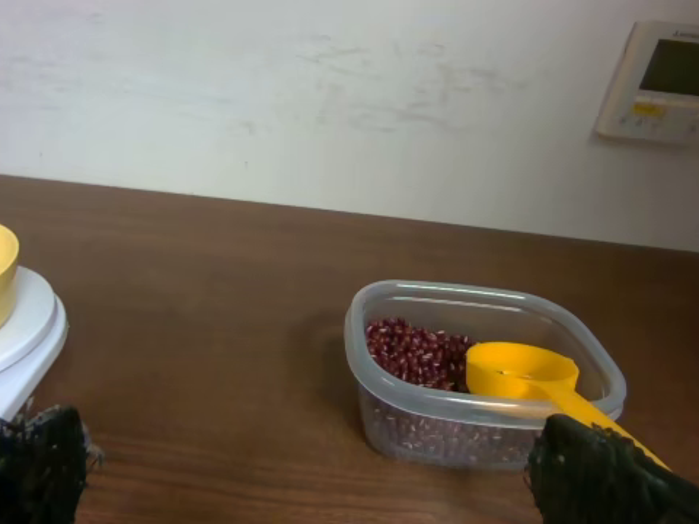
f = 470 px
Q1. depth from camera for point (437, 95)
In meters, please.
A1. Approximately 0.565 meters

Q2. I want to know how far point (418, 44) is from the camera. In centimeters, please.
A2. Approximately 53.7 centimeters

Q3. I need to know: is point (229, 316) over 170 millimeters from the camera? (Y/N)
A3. Y

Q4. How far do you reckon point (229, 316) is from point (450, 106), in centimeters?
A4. Approximately 36.5 centimeters

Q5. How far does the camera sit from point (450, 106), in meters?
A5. Approximately 0.573 meters

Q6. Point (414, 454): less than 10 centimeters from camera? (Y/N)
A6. N

